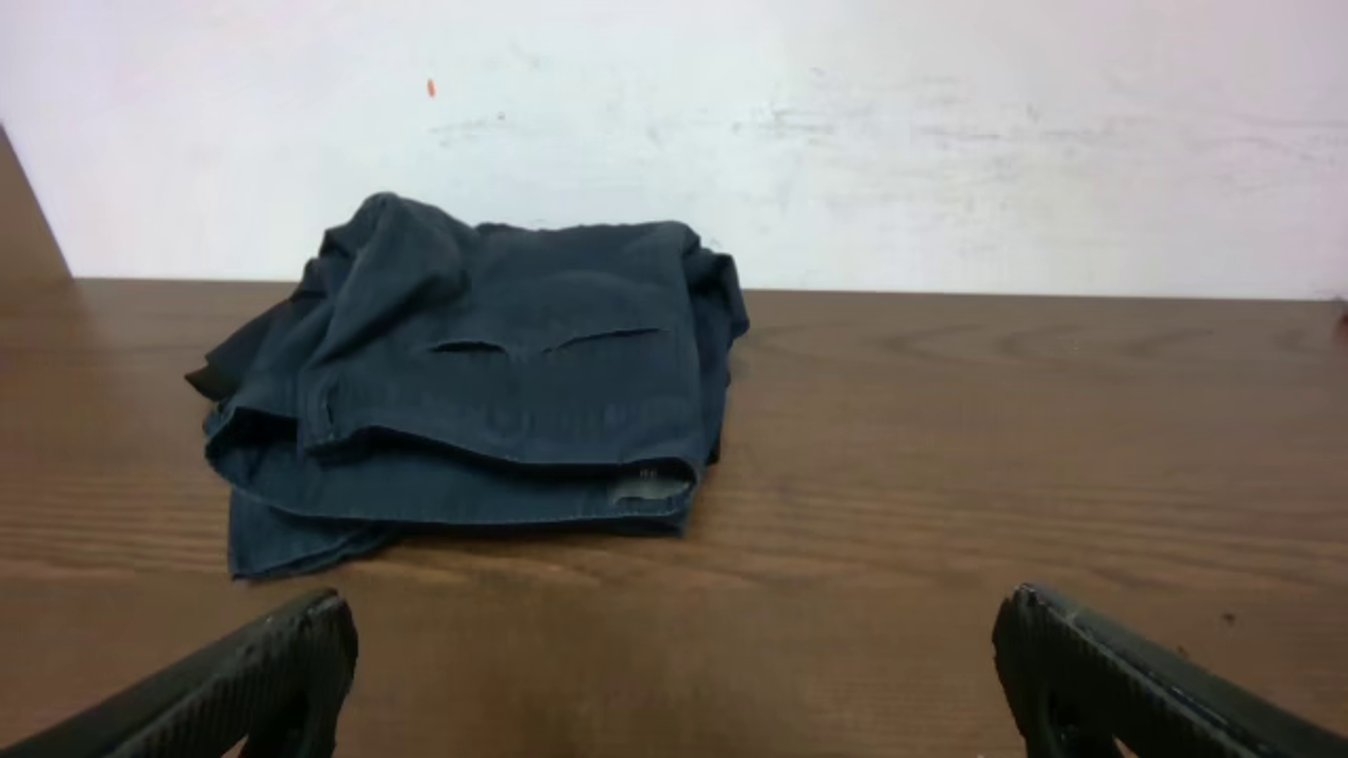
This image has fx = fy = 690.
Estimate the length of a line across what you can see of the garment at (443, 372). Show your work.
True size: about 32.4 cm
Edges: (209, 396), (729, 343)
Apparent size = sqrt((729 - 209)^2 + (396 - 343)^2) = 523 px
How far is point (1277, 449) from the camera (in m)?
0.428
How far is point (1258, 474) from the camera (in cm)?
40.4
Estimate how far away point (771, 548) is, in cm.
34.4
